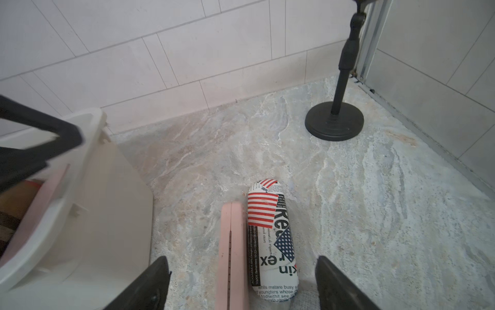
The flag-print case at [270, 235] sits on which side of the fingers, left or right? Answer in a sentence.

Relative to the end effector, the flag-print case at [270, 235] falls on the right.

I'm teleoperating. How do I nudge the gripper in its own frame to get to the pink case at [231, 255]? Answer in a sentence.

Measured from the fingertips in the end effector's frame, the pink case at [231, 255] lies 0.4 inches to the left, 3.4 inches down and 2.8 inches forward.

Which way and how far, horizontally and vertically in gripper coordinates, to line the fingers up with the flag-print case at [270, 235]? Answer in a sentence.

The sideways and vertical offset from the gripper's axis to the flag-print case at [270, 235] is 1.6 inches to the right and 3.8 inches down.

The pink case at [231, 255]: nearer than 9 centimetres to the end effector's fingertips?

no

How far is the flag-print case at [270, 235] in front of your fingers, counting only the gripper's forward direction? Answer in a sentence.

In the gripper's forward direction, the gap from the tips to the flag-print case at [270, 235] measures 4.3 inches.

